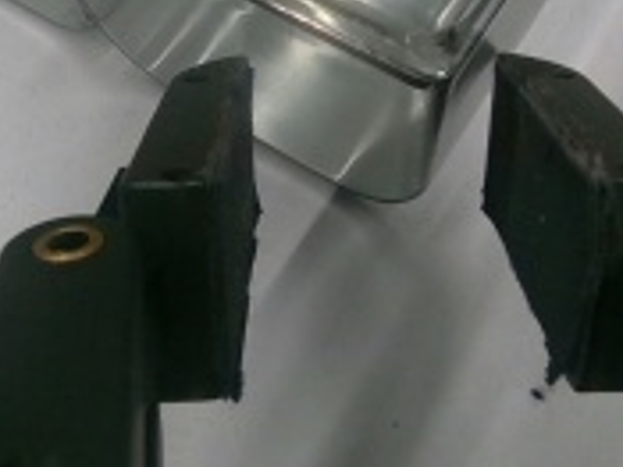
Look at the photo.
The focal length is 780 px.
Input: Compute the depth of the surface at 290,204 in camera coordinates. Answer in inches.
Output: ~4.9 inches
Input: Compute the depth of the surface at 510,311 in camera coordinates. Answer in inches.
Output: ~4.6 inches
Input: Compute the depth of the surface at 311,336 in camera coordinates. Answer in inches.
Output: ~4.6 inches
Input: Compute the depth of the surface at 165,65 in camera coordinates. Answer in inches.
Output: ~5.0 inches
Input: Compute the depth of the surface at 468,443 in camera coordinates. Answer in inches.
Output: ~4.3 inches
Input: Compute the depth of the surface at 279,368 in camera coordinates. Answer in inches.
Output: ~4.5 inches
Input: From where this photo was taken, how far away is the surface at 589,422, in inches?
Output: ~4.3 inches
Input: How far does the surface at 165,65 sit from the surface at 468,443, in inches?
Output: ~3.0 inches
